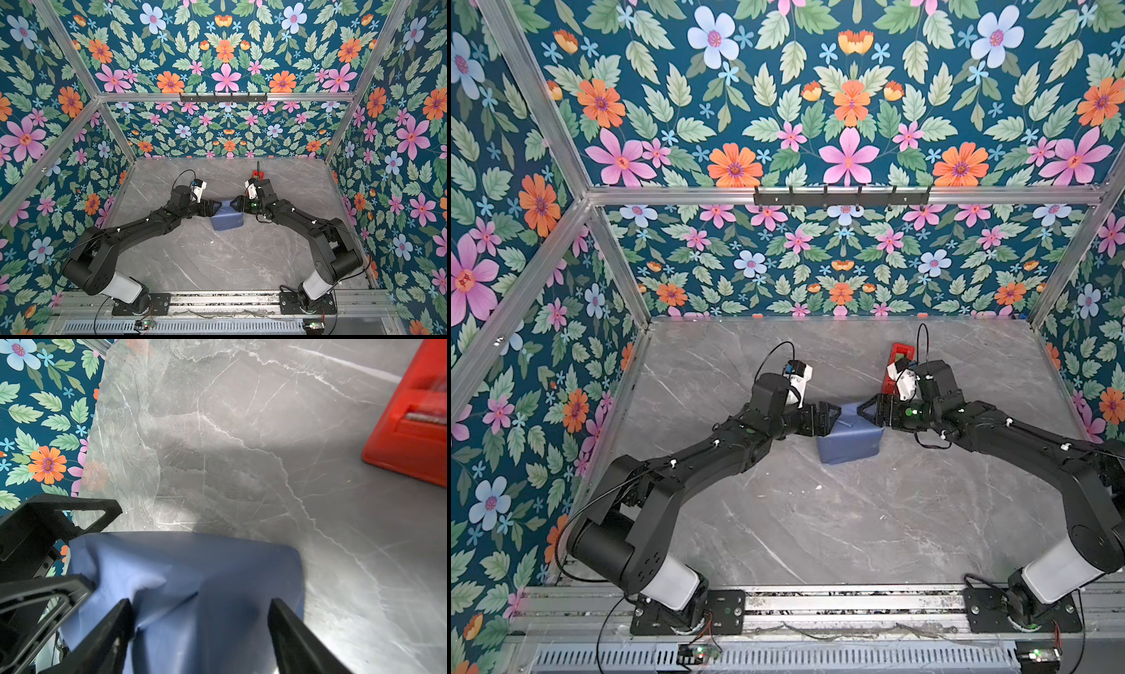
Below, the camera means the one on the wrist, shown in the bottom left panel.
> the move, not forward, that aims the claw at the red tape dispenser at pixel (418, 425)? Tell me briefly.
Just 102 millimetres to the right and 78 millimetres up.
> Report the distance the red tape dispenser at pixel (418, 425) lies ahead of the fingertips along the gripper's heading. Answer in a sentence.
The red tape dispenser at pixel (418, 425) is 29 millimetres ahead.
